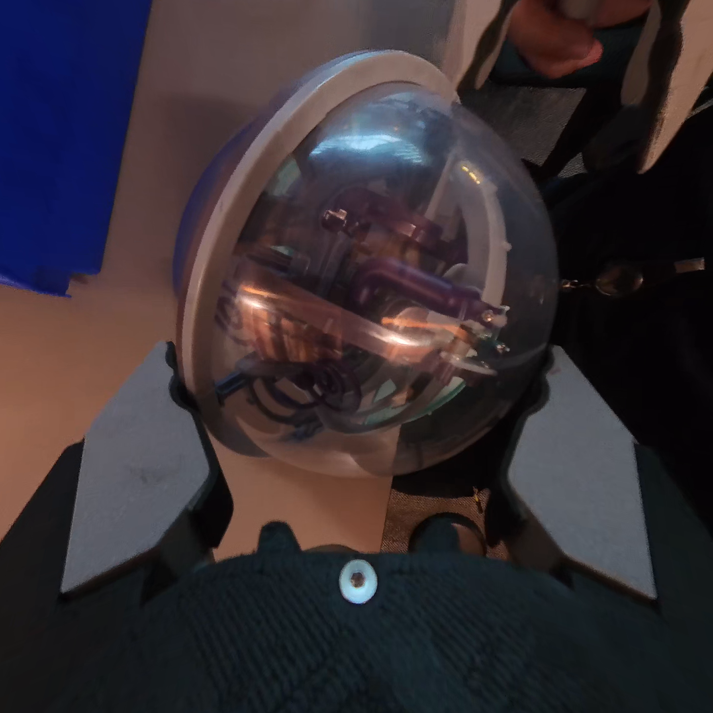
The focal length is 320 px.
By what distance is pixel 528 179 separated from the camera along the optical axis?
10.8 cm

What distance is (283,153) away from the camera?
0.286 feet

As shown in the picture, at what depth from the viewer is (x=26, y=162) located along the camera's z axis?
16.0cm

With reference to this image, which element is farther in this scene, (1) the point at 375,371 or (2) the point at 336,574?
(1) the point at 375,371

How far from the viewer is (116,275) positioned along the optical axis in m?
0.23

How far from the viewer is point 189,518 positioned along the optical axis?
0.06 metres

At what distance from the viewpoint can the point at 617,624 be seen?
0.05m

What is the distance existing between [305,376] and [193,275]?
4.1 cm

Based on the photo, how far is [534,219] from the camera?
10.4cm

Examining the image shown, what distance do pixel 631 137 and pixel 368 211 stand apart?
2.405 feet

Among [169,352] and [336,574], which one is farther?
[169,352]

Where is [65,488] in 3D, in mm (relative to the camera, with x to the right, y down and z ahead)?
(-61, 28, 68)

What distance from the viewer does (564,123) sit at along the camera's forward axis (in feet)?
3.13

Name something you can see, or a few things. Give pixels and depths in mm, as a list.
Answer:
- maze ball [364,285]: 92 mm
- blue bin [49,120]: 167 mm

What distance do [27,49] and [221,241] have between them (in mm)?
170

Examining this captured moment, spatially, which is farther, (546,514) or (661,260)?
(661,260)

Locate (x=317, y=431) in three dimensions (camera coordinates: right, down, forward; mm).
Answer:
(-13, 24, 103)

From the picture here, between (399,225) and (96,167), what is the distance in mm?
224
